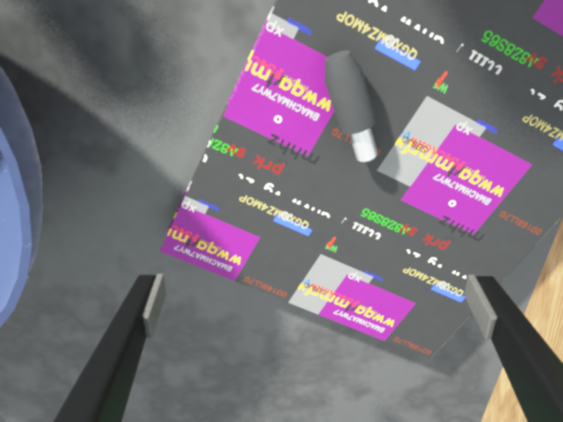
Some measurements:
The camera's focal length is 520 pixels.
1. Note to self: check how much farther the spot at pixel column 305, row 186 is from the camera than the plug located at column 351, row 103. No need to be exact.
3 cm
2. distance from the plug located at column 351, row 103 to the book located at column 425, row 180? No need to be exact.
5 cm
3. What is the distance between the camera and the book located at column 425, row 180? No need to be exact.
21 cm
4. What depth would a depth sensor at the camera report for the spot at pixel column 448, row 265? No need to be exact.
23 cm
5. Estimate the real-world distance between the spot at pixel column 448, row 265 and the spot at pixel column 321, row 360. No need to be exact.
9 cm
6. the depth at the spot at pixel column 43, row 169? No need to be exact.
22 cm
